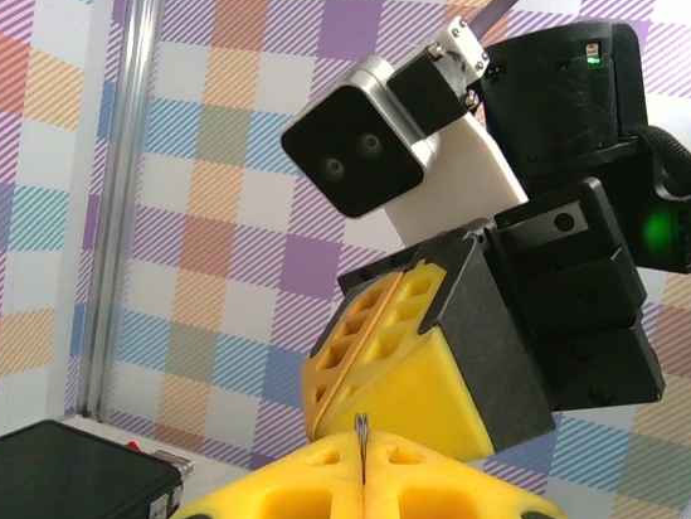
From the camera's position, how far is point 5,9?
0.61 meters

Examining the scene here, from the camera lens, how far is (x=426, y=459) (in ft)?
0.25

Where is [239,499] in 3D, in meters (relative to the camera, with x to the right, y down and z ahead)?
(-0.015, 0.033, 0.067)

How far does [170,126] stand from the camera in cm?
80.6

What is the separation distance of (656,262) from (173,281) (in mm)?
727

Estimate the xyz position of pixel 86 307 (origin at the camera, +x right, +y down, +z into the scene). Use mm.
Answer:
(-424, 80, 814)

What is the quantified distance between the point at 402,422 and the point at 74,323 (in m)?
0.82

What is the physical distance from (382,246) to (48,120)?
493 millimetres

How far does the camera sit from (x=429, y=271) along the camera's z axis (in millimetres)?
144

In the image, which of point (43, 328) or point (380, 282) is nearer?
point (380, 282)

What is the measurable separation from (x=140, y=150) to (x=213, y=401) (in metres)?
0.42

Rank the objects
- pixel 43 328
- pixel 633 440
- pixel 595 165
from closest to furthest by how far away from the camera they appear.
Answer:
pixel 595 165, pixel 633 440, pixel 43 328

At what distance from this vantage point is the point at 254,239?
77.7 cm

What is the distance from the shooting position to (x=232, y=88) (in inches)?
30.57

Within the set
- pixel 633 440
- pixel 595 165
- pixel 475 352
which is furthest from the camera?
pixel 633 440

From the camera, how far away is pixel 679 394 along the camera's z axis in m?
0.62

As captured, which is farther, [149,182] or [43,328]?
[149,182]

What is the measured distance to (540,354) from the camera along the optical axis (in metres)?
0.16

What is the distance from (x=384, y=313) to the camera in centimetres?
14.0

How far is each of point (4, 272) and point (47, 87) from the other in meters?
0.25

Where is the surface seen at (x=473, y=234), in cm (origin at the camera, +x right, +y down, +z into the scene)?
(4.0, -0.8, 15.3)

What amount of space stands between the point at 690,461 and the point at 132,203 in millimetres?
901

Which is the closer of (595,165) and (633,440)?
(595,165)
